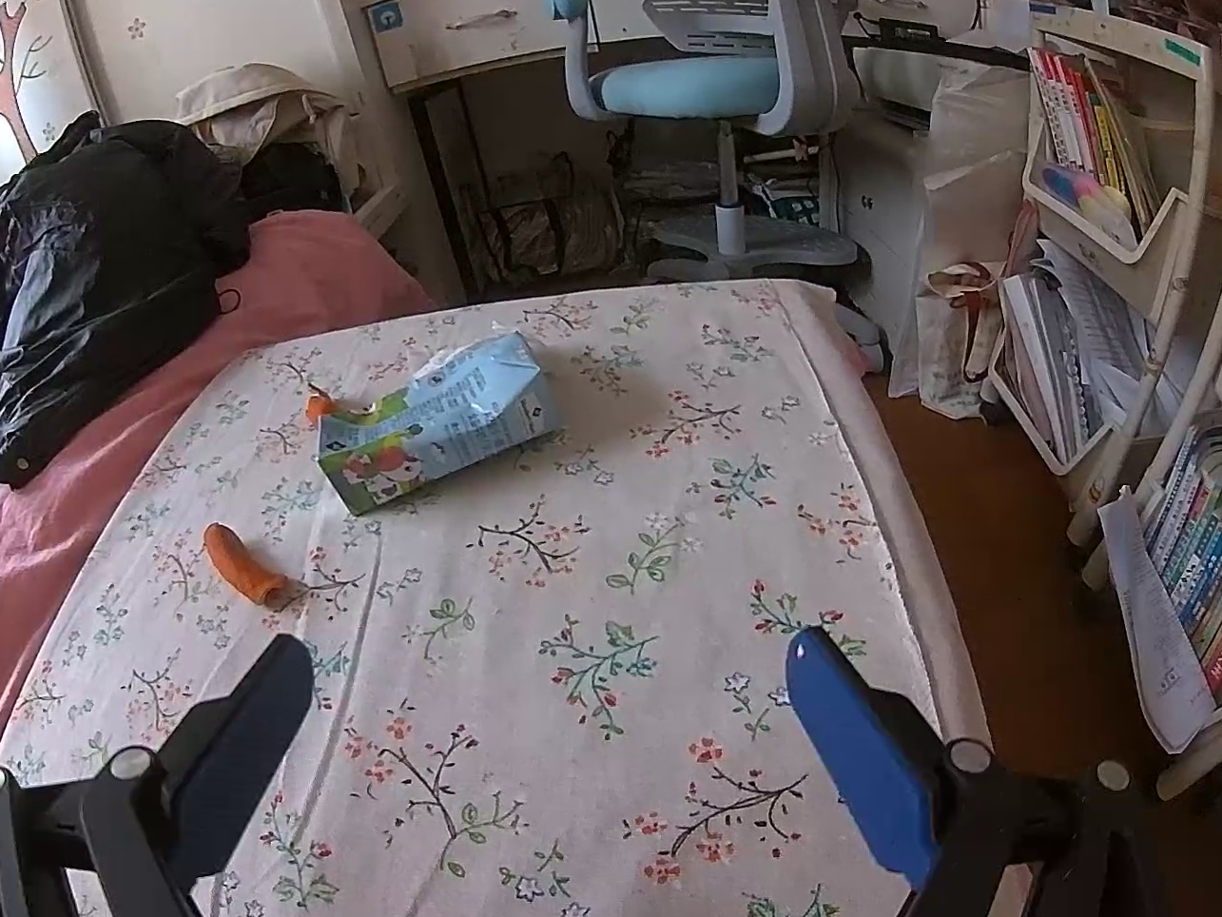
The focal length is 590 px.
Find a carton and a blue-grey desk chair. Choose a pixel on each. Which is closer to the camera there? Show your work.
Carton: pixel (436, 423), depth ≈ 28.8 cm
Blue-grey desk chair: pixel (703, 29), depth ≈ 57.2 cm
Depths: 28.8 < 57.2
Answer: carton
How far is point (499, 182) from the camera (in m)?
1.421
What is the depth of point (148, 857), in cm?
4.6
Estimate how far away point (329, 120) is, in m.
0.843
